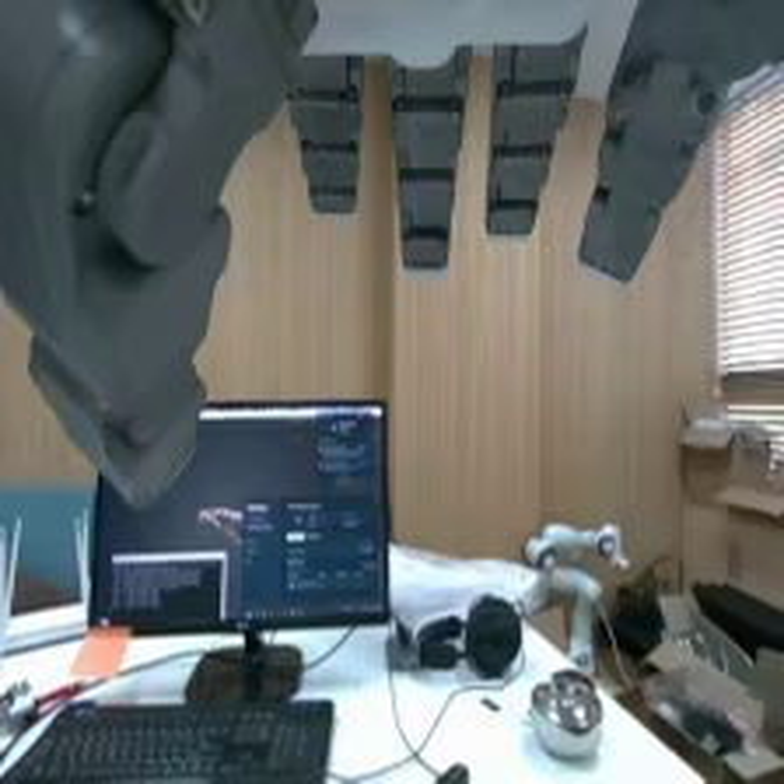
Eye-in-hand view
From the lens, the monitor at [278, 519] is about 924 mm away.
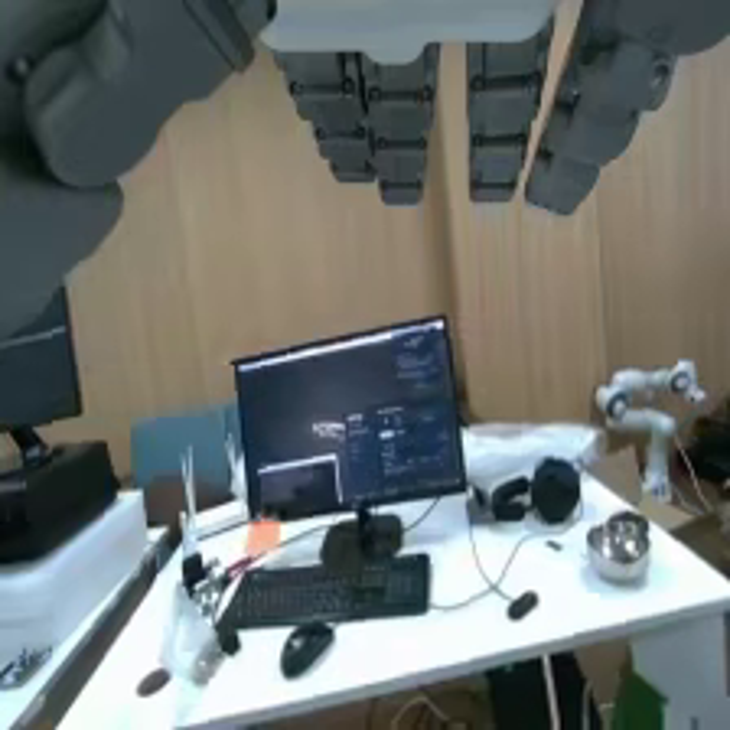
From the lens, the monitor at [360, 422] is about 1111 mm away.
